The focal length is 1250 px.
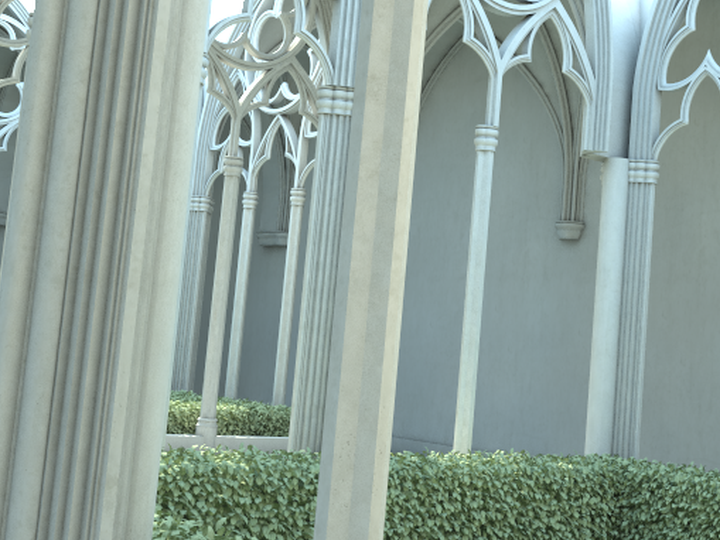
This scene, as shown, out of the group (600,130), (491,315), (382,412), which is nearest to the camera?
(382,412)

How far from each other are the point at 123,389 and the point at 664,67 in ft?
33.5

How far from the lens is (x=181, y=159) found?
4751 millimetres

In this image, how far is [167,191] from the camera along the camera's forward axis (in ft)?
15.5

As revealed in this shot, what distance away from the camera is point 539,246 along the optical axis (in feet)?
66.6

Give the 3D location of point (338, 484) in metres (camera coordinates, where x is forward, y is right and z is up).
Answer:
(3.26, -0.05, -0.55)

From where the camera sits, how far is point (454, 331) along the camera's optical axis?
71.1ft

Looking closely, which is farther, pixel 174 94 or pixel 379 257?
pixel 174 94

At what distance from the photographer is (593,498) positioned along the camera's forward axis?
1155 centimetres

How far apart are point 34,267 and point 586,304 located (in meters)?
15.6

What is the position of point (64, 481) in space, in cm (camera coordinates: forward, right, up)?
(438, -100, -72)

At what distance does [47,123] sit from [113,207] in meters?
0.40

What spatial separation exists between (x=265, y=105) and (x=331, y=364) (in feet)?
43.3

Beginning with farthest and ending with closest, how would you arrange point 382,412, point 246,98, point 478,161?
point 246,98
point 478,161
point 382,412

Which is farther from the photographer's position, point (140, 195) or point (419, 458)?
point (419, 458)

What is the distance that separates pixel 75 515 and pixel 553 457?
26.5ft

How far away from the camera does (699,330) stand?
57.9ft

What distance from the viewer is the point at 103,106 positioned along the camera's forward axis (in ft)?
14.6

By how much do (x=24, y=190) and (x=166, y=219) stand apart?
52 centimetres

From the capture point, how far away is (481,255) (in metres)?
12.1

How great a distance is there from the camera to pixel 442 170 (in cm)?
2240

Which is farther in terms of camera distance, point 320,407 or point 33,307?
point 320,407

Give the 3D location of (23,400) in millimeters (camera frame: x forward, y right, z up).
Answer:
(4434, -1160, -449)
